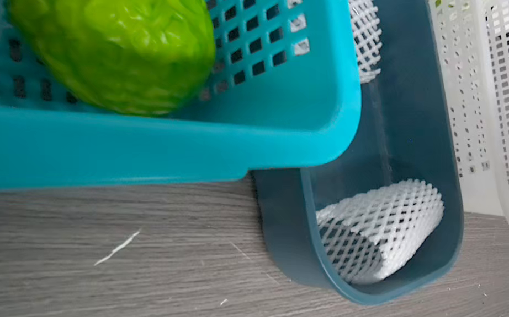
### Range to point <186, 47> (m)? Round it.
0.17 metres.

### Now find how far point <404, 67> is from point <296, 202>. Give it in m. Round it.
0.18 metres.

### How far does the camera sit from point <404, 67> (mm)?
307 millimetres.

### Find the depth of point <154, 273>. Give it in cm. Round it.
20 centimetres.

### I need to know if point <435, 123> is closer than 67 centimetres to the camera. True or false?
True.

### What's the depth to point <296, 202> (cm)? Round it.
19 centimetres.

